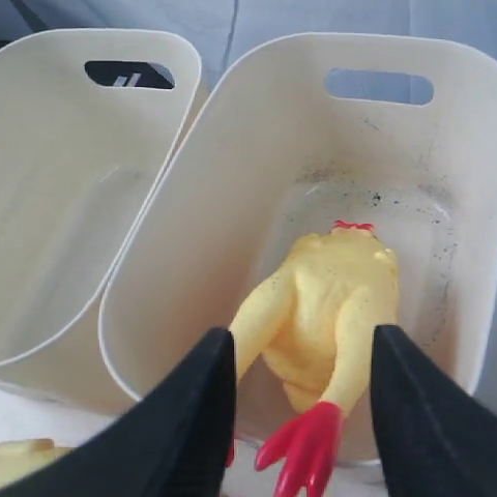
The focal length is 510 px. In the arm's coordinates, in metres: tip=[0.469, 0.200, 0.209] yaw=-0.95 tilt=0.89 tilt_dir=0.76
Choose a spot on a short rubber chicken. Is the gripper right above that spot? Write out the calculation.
Short rubber chicken: pixel (331, 290)
Where the gripper would land: (334, 423)
Offset right in the image ≈ -0.004 m
Offset up in the image ≈ 0.078 m
Image right, in the arm's axes = (cos(yaw), sin(yaw)) = (cos(-0.95), sin(-0.95)) = (0.582, -0.813)
Image up, in the arm's axes = (-sin(yaw), cos(yaw)) = (0.813, 0.582)
Move = offset right × image right + offset up × image up = -0.004 × (0.582, -0.813) + 0.078 × (0.813, 0.582) = (0.061, 0.049) m
Target = tip + move = (0.469, 0.200) + (0.061, 0.049) = (0.530, 0.249) m
Length of the move = √(0.061² + 0.049²) = 0.078 m
Lined up (within 0.02 m)? 0.078 ≥ 0.02, so no
